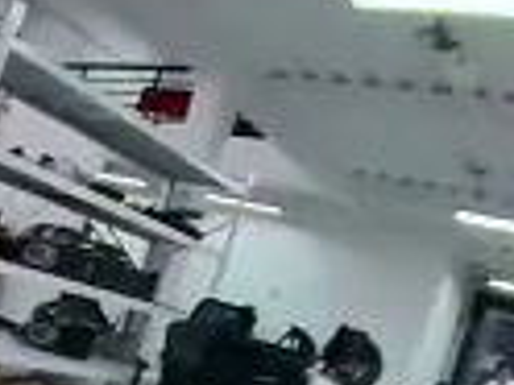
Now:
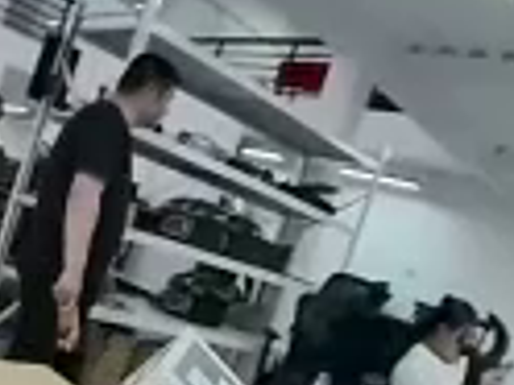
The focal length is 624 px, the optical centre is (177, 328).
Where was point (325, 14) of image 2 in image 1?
[190, 38]
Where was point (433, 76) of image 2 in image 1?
[295, 102]
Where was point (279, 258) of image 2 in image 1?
[147, 286]
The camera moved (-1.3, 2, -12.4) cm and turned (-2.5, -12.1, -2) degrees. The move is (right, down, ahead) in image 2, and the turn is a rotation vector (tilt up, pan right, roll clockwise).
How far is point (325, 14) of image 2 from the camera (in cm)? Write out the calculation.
Match in image 1: (190, 38)
Lens distortion: too large to triangulate
Estimated depth ~ 372.5 cm
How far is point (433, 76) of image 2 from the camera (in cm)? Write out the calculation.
Match in image 1: (295, 102)
Lens distortion: too large to triangulate
Estimated depth ~ 405.5 cm
